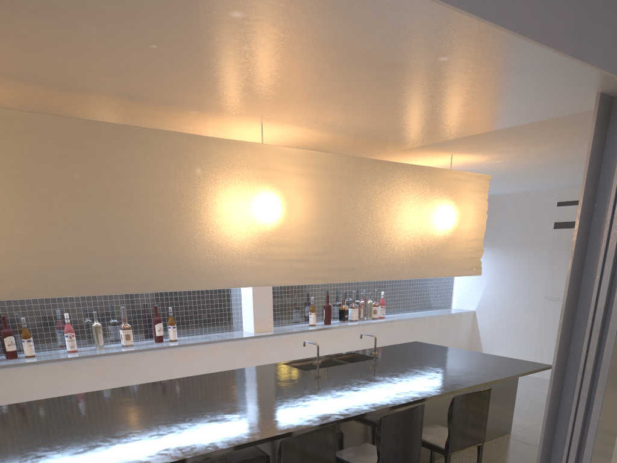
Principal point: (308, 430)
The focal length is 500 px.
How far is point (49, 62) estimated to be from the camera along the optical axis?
1022mm

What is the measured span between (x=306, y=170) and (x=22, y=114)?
0.81 metres

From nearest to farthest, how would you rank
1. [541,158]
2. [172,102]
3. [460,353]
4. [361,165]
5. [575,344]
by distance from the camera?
1. [172,102]
2. [575,344]
3. [361,165]
4. [541,158]
5. [460,353]

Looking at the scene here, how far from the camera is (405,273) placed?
6.56 ft

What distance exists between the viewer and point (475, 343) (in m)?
3.90

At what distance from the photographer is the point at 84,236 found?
1282mm

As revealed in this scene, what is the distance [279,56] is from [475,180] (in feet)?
4.51

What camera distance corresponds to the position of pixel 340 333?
310 centimetres

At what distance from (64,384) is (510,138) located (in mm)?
2044

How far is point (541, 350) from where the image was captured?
3481mm

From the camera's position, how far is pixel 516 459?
85.0 inches

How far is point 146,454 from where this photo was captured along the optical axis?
1270 millimetres

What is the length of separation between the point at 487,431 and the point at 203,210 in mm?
1597

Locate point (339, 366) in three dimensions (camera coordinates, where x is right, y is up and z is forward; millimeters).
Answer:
(139, 287, 2221)

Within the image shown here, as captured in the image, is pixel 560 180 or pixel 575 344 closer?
pixel 575 344

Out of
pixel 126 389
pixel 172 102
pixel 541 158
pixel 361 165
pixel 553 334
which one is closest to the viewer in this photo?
pixel 172 102

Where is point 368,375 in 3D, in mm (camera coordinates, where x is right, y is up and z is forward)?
(249, 228, 2056)

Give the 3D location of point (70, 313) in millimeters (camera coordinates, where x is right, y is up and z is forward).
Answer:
(-1129, 558, 2350)

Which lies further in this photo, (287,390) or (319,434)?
(287,390)

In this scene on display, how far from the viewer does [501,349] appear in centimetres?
373

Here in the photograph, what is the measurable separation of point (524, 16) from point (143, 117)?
1039mm

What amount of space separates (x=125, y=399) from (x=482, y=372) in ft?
4.69
